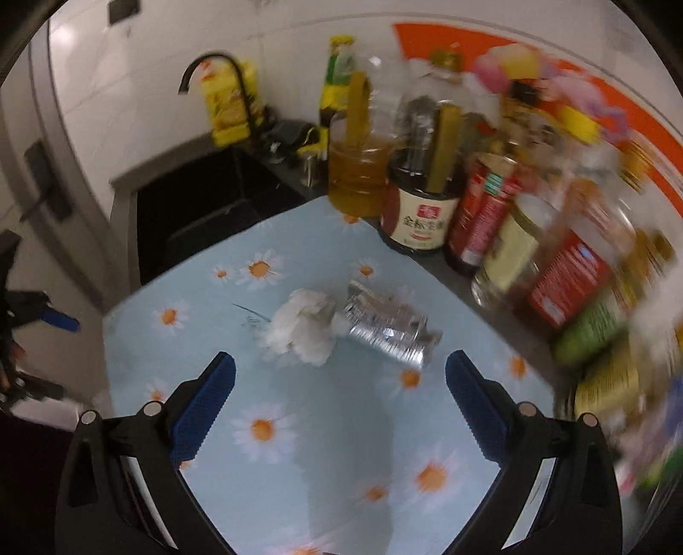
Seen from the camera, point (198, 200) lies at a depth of 64 centimetres.
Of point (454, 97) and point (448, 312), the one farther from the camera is point (448, 312).
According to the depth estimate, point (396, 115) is 28 centimetres from the camera.
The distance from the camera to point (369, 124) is 28 centimetres.
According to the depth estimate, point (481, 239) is 26 centimetres from the camera.
